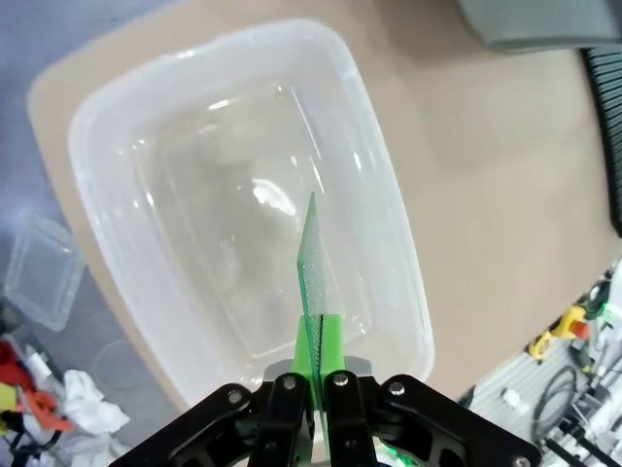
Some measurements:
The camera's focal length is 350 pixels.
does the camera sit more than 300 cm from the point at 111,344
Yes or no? No
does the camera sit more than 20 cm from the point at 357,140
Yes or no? Yes
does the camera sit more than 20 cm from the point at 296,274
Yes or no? Yes
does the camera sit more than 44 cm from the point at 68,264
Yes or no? Yes
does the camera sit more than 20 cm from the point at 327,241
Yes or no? Yes
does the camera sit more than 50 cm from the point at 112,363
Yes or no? Yes
